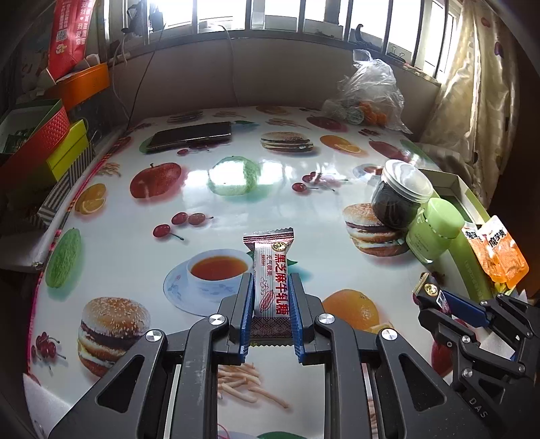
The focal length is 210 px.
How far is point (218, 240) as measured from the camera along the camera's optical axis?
203 mm

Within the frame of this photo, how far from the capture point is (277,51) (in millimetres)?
401

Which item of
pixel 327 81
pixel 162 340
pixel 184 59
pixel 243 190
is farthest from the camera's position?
pixel 327 81

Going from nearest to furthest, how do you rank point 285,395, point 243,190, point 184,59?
point 285,395 < point 243,190 < point 184,59

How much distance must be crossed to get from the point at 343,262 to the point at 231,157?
0.22 metres

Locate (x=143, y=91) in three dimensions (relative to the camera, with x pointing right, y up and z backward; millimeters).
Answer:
(-332, 361, -390)

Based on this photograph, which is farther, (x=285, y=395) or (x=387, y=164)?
(x=387, y=164)

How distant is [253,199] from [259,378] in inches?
7.38

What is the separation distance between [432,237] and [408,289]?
0.06m

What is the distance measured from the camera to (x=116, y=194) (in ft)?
0.79

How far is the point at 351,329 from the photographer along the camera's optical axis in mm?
71

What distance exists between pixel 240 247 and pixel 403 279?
6.85 inches

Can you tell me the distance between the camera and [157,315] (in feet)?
0.49

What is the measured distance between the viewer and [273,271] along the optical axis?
0.380ft

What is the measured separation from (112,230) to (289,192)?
0.23 m

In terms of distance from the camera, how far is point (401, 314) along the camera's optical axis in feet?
0.51

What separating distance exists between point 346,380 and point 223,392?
116 mm

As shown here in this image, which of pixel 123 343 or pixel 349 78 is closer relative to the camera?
pixel 123 343

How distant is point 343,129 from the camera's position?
412mm

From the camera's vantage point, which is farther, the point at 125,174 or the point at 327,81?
the point at 327,81

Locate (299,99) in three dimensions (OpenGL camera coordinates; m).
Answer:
(0.087, 0.362, -0.506)

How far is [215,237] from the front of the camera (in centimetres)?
20.6

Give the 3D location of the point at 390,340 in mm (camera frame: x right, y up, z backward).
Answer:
(46, -43, -60)
